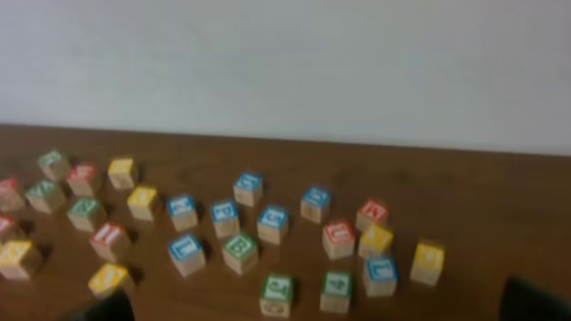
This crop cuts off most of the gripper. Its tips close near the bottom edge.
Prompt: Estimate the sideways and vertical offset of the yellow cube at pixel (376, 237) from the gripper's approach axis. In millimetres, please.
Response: right by 80, down by 170

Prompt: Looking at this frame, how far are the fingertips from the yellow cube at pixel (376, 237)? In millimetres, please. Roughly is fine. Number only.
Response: 349

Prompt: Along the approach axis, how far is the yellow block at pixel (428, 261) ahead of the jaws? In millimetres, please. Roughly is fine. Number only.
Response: 264

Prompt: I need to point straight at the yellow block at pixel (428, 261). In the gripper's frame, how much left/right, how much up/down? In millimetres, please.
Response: right by 136, down by 182

